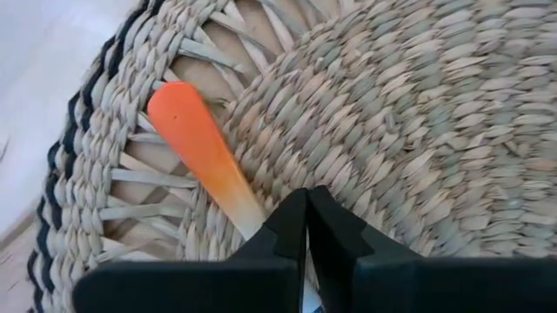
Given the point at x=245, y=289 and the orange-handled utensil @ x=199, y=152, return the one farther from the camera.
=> the orange-handled utensil @ x=199, y=152
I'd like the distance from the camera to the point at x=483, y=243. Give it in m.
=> 0.110m
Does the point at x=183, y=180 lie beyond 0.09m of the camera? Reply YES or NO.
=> YES
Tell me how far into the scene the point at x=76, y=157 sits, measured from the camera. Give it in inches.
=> 4.7in
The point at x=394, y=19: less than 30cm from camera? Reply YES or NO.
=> YES
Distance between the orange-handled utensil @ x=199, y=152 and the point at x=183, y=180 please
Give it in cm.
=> 1.9cm
